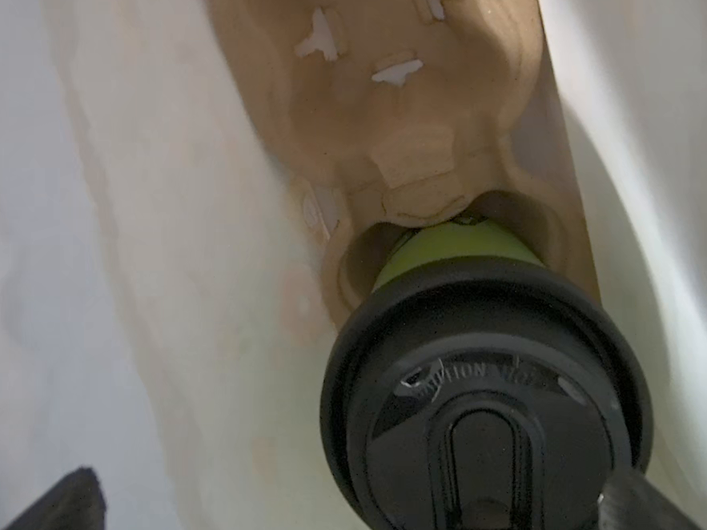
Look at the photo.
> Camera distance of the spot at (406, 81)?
~0.203 m
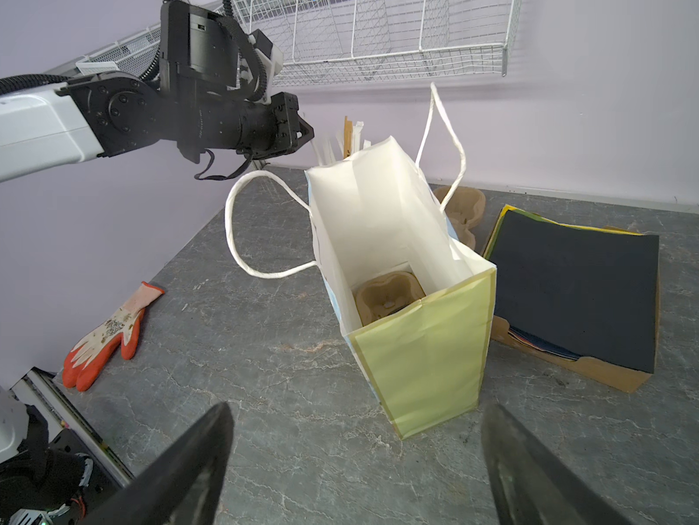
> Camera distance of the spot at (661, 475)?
~0.306 m
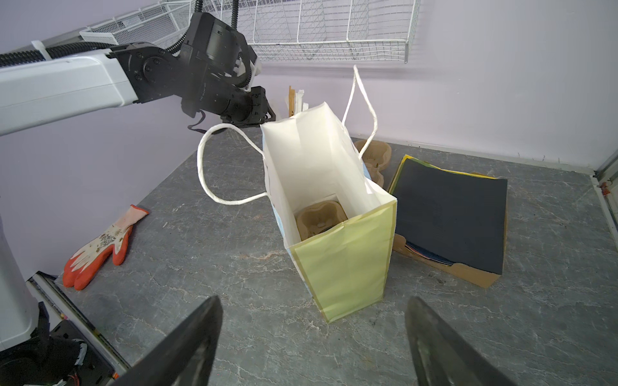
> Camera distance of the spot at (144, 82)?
~0.277 m
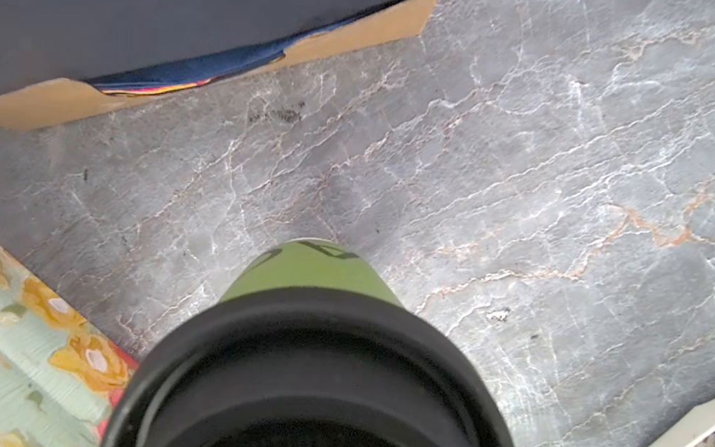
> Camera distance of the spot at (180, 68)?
~0.196 m
